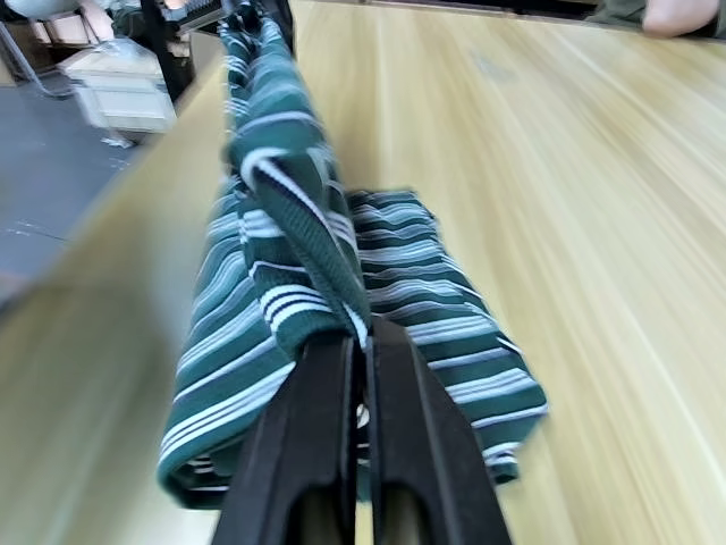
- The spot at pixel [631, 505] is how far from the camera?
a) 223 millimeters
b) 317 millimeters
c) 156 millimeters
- c
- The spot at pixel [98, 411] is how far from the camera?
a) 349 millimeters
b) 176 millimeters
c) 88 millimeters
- b
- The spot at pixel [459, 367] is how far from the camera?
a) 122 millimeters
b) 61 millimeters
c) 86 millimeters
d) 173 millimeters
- d
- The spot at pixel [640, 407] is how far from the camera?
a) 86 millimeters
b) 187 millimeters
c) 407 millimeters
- b
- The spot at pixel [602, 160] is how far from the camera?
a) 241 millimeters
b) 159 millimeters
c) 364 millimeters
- c
